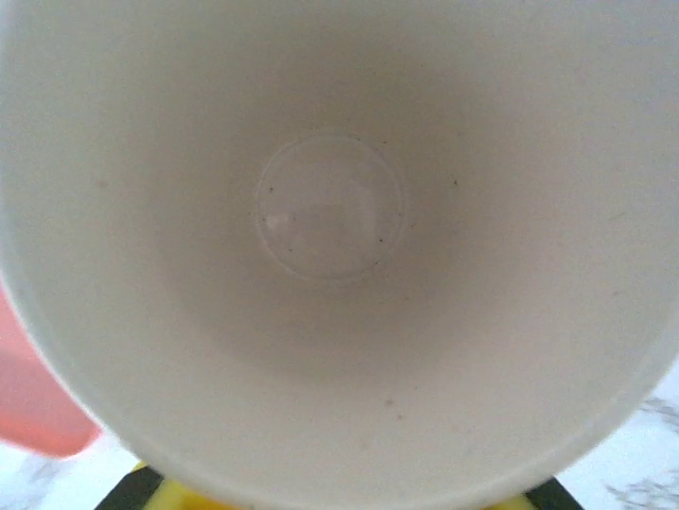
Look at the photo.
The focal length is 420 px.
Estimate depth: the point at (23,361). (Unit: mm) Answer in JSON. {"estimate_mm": 299}
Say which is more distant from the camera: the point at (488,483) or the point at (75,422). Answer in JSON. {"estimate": "point at (75,422)"}
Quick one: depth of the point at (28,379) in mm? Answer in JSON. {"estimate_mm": 299}
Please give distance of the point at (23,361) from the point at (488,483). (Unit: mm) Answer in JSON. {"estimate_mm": 356}
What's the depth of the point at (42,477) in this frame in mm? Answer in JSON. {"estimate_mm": 305}
